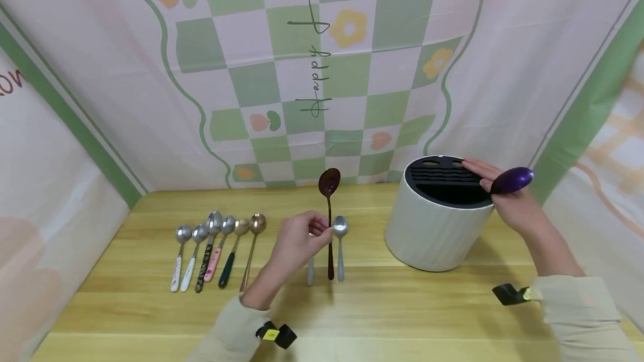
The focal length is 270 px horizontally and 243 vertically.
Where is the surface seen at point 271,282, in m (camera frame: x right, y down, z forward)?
(-0.070, 0.157, 0.376)

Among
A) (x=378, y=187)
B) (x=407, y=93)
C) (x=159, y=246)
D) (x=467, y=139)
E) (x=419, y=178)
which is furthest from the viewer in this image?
(x=378, y=187)

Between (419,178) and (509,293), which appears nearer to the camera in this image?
(509,293)

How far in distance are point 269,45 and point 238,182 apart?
419 millimetres

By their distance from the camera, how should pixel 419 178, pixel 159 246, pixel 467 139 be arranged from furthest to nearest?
pixel 467 139 > pixel 159 246 > pixel 419 178

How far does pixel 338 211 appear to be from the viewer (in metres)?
0.659

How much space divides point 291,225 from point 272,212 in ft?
0.910

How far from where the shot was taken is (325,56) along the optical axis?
18.65 inches

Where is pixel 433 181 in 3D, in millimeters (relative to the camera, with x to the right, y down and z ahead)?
(186, 1, 479)

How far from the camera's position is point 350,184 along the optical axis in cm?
74.5

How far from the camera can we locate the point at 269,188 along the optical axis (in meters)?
0.758

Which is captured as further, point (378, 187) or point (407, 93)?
point (378, 187)

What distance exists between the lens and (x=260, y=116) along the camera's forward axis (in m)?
0.557

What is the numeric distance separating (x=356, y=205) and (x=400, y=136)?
208 mm

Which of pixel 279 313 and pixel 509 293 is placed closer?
pixel 509 293

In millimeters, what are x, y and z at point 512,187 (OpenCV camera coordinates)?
(270, 10, 418)

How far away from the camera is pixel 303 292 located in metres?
0.521

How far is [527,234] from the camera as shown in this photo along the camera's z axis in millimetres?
399

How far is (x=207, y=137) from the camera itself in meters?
0.587

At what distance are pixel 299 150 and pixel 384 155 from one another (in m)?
0.210

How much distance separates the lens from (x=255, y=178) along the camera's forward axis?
2.387 feet

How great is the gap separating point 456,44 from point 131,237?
0.826 meters

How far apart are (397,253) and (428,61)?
1.341ft
